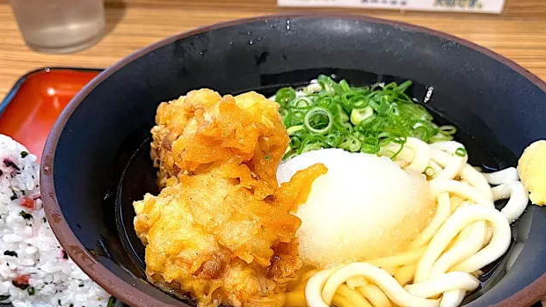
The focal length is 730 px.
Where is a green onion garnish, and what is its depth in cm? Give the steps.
Pixel: (354, 117)
Opposite edges: (280, 112), (455, 127)
Apparent span = sqrt((455 - 280)**2 + (127 - 112)**2) = 176 px
Physical span ~ 7.5 cm
Depth = focal length * physical span / apparent span = 730 * 7.5 / 176 = 31.1 cm
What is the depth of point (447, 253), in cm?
27.4
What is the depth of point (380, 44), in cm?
32.5
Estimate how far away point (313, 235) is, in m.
0.275
